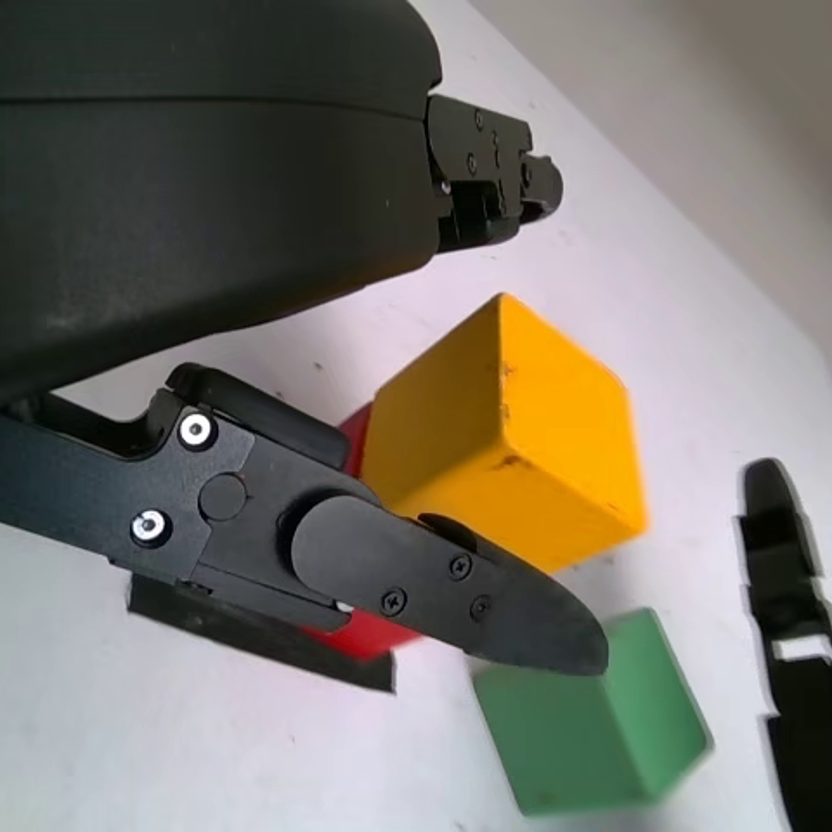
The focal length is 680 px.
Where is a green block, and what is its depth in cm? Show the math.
Position in the image: (585, 744)
Edge pixels: (503, 762), (688, 689)
Span in pixels = sqrt((688 - 503)**2 + (762 - 689)**2) = 199 px
Real span ~ 6.4 cm
Depth = focal length * real span / span in pixels = 680 * 6.4 / 199 = 21.9 cm
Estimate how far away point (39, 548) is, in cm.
15.1
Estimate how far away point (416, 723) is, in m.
0.204
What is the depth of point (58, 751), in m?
0.139
